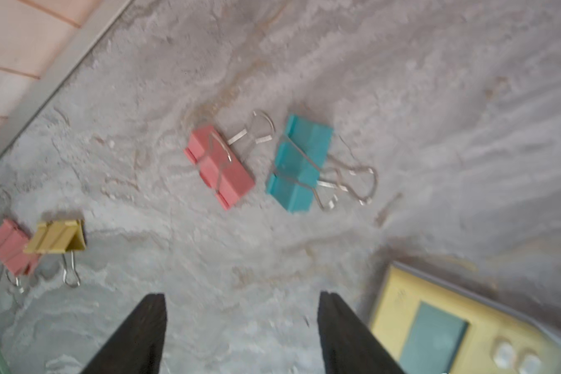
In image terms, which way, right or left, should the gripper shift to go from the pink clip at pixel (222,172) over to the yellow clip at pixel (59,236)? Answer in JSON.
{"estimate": "left"}
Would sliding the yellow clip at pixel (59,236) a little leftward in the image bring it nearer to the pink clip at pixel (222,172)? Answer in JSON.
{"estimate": "no"}
